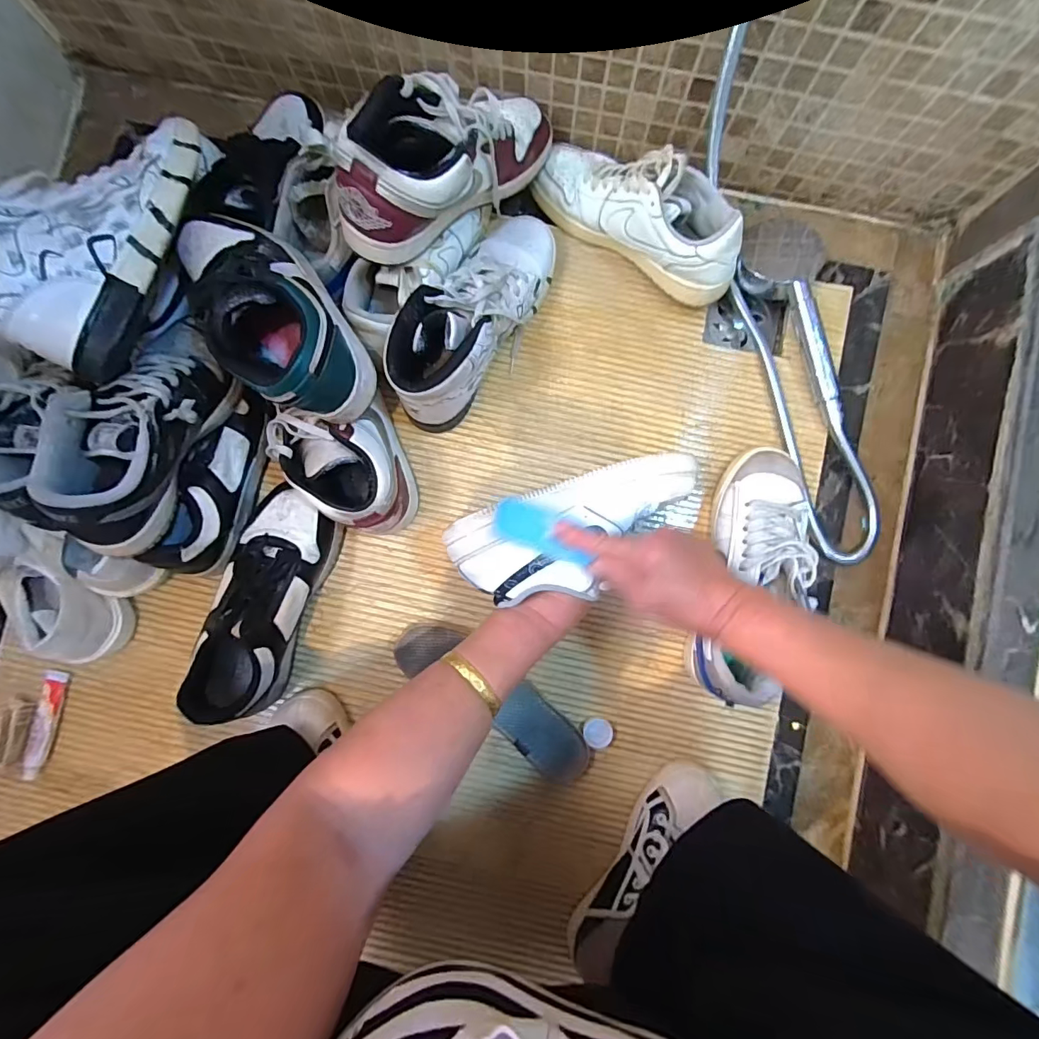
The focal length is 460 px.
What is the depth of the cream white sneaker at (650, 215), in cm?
52.3
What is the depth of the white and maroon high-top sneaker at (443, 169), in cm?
46.5
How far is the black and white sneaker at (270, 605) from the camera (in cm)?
49.6
